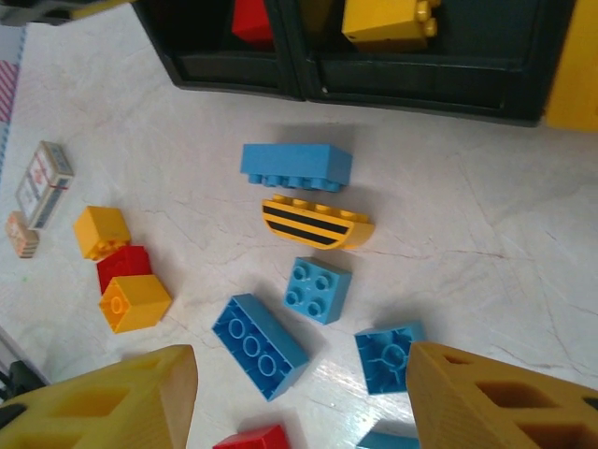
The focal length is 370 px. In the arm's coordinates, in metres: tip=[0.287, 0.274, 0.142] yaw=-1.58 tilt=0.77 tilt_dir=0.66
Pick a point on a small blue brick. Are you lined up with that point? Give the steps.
Small blue brick: at (383, 348)
Spot straight below the gripper: (420, 311)
Error right in the picture ≈ -0.019 m
Error up in the picture ≈ -0.019 m
Picture right, in the arm's axes = (cos(yaw), sin(yaw)) = (cos(-1.58), sin(-1.58)) = (-0.009, -1.000)
Picture up, in the arm's axes = (-sin(yaw), cos(yaw)) = (1.000, -0.009)
Move = error right × picture right + error up × picture up = -0.019 × (-0.009, -1.000) + (-0.019) × (1.000, -0.009) = (-0.019, 0.019) m
New position = tip + move = (0.287, 0.274) + (-0.019, 0.019) = (0.268, 0.293) m
Distance to move = √((-0.019)² + 0.019²) = 0.027 m
Lined up (within 0.02 m)? 0.027 ≥ 0.02, so no
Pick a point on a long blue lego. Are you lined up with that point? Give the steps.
Long blue lego: at (268, 354)
Spot straight below the gripper: (420, 311)
Error right in the picture ≈ -0.090 m
Error up in the picture ≈ -0.028 m
Picture right, in the arm's axes = (cos(yaw), sin(yaw)) = (cos(-1.58), sin(-1.58)) = (-0.009, -1.000)
Picture up, in the arm's axes = (-sin(yaw), cos(yaw)) = (1.000, -0.009)
Move = error right × picture right + error up × picture up = -0.090 × (-0.009, -1.000) + (-0.028) × (1.000, -0.009) = (-0.027, 0.090) m
New position = tip + move = (0.287, 0.274) + (-0.027, 0.090) = (0.260, 0.364) m
Distance to move = √((-0.027)² + 0.090²) = 0.094 m
Lined up (within 0.02 m)? 0.094 ≥ 0.02, so no
